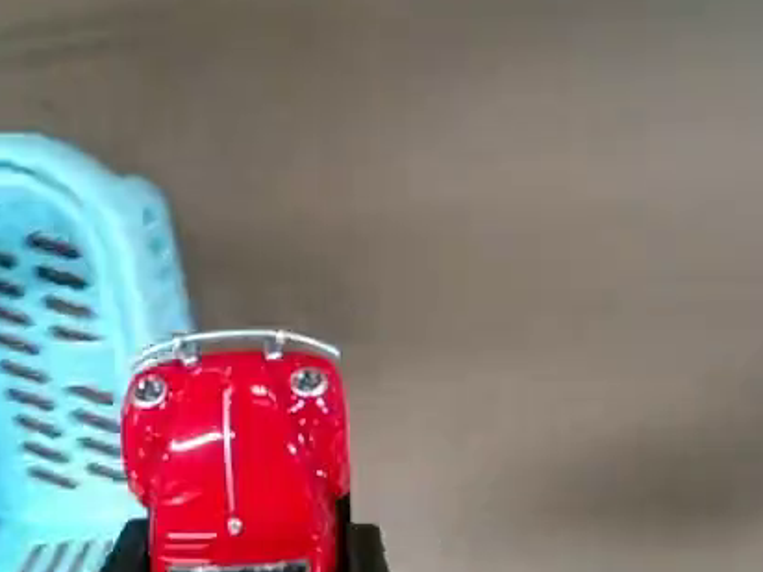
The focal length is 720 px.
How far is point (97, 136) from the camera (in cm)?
46.2
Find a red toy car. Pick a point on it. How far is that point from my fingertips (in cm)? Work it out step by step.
Where the fingertips would meet: at (255, 557), depth: about 15.6 cm
Red toy car: at (236, 426), depth: about 13.5 cm
Ahead = object depth - fingertip depth = 13.5 - 15.6 = -2.1 cm
Right of the fingertips: about -0.3 cm
Down from the fingertips: about -3.2 cm
Straight-line distance = sqrt(ahead^2 + right^2 + down^2) = sqrt((-2.1)^2 + (-0.3)^2 + (-3.2)^2) = 3.8 cm
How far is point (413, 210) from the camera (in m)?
0.459
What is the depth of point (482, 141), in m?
0.443
